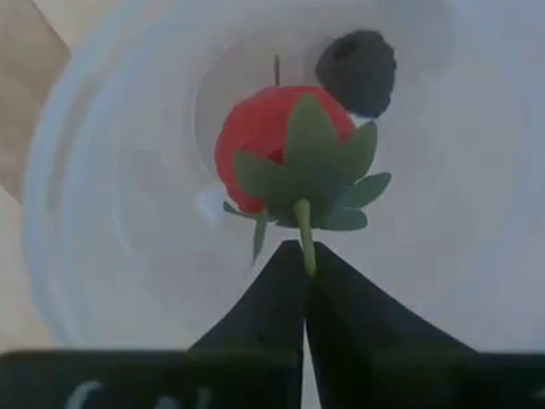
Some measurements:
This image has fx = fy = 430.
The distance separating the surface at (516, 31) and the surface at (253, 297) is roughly 13.0 centimetres.
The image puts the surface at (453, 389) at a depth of 3.6 centimetres.
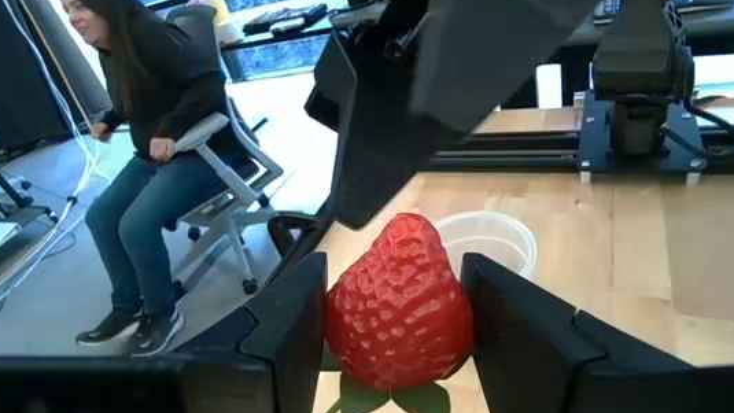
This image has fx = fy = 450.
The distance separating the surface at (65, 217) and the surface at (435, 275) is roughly 331.3 centimetres.
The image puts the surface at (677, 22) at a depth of 43.5 centimetres.
